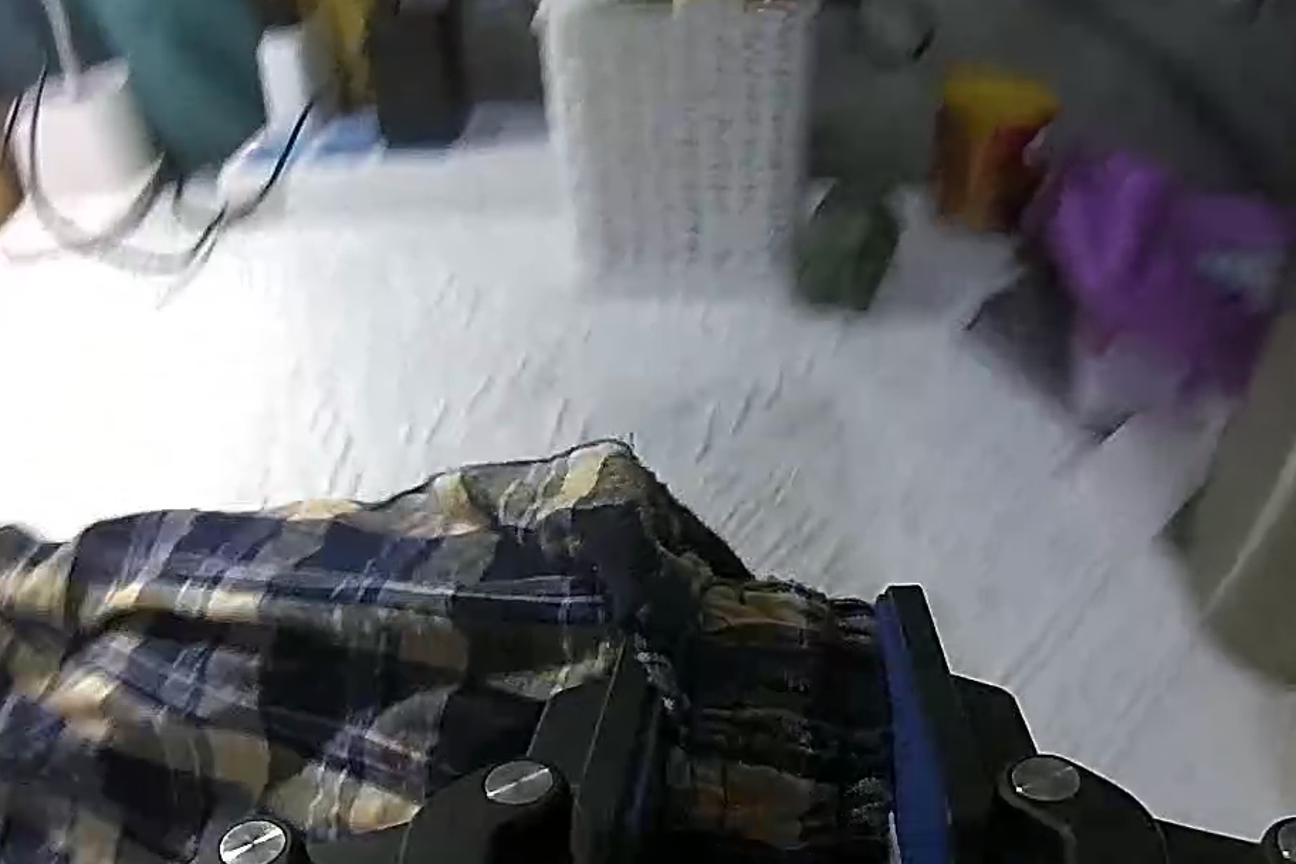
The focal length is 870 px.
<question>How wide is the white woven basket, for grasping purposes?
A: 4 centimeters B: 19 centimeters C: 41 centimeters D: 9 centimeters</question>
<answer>D</answer>
